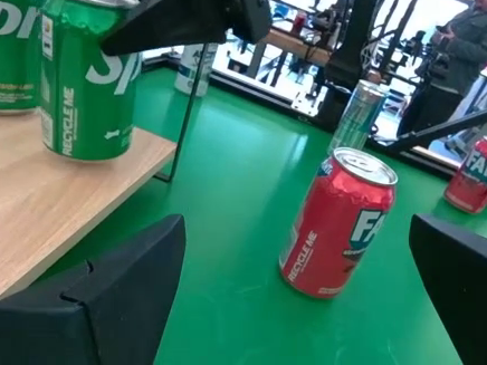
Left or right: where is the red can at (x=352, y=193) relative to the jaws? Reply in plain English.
Relative to the gripper, the red can at (x=352, y=193) is on the right.

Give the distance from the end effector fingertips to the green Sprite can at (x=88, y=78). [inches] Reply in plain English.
The green Sprite can at (x=88, y=78) lies roughly 8.4 in from the fingertips.

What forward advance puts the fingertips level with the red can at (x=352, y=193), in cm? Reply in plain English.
The gripper's remaining advance to be level with the red can at (x=352, y=193) is 16.0 cm.

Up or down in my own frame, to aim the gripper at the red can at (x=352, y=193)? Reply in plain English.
In the gripper frame, the vertical direction toward the red can at (x=352, y=193) is down.

